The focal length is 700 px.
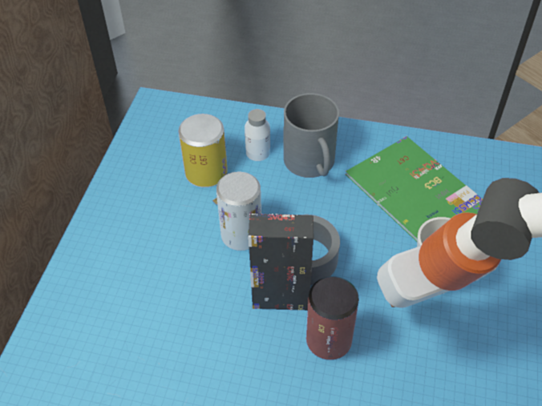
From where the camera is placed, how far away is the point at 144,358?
39.02 inches

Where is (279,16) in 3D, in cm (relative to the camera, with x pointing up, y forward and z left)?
(76.0, 282.0, -3.4)

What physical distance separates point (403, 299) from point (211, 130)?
1.490ft

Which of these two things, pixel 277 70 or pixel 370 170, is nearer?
pixel 370 170

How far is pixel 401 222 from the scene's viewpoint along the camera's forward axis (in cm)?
112.9

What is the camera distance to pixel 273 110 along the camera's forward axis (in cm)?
131.1

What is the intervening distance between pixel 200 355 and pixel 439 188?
0.488 metres

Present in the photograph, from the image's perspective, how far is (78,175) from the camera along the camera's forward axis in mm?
1368

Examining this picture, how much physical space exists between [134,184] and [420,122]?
57.73 inches

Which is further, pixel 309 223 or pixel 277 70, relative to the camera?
pixel 277 70

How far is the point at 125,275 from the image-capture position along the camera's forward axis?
108.0cm

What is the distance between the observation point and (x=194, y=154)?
1.125m

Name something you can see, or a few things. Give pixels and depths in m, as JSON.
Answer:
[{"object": "can", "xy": [237, 207], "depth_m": 1.018}, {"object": "mug", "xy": [308, 143], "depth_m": 1.137}, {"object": "box", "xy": [281, 260], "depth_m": 0.938}]

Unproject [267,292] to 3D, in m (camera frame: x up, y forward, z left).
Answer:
(-0.129, 1.002, 0.005)

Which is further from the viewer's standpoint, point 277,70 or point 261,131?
point 277,70

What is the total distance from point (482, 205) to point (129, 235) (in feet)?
1.997

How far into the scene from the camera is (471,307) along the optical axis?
103.9cm

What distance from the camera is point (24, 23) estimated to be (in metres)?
1.079
